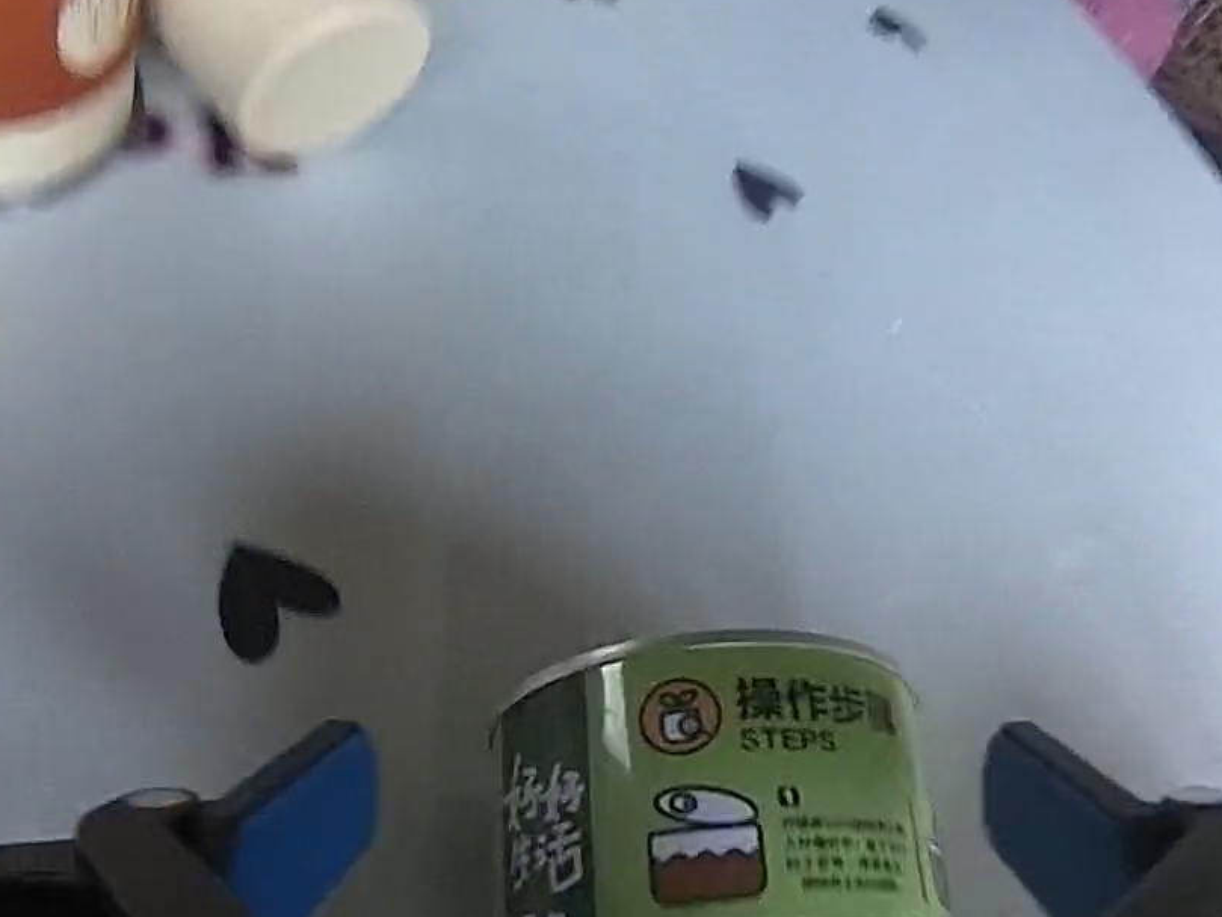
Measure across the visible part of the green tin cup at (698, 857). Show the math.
True span ~ 6.4 cm
Endpoints: (500, 862), (938, 853)
Span in pixels = sqrt((938 - 500)**2 + (862 - 853)**2) = 438 px
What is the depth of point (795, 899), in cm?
14.0
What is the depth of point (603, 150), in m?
0.331
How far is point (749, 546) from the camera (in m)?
0.267
